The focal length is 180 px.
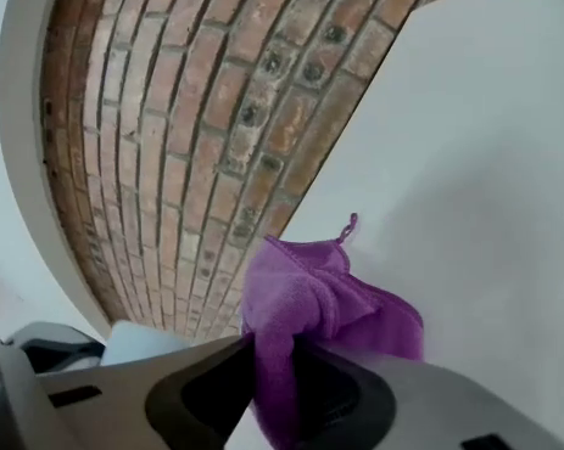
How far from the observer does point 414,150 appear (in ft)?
0.51

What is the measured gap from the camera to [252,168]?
0.35 metres

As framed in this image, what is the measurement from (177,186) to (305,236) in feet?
0.95

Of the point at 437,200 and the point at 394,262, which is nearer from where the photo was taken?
the point at 437,200

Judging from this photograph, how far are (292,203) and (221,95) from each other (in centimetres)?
24.4

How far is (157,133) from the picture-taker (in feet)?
0.97

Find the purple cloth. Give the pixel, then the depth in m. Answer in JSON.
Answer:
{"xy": [305, 294], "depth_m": 0.097}

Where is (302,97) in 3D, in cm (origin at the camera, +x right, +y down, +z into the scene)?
(3.6, -21.1, 27.7)

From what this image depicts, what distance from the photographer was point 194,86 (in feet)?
0.85

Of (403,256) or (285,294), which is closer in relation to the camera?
(285,294)

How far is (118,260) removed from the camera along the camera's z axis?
493 mm

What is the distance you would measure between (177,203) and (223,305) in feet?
1.39

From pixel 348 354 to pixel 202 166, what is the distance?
0.37 meters

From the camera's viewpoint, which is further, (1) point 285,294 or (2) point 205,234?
(2) point 205,234

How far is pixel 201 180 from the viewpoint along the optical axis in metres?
0.36

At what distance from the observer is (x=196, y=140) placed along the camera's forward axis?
0.31 metres

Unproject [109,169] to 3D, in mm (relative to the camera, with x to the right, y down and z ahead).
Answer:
(-399, -141, 325)

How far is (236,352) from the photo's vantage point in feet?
0.24
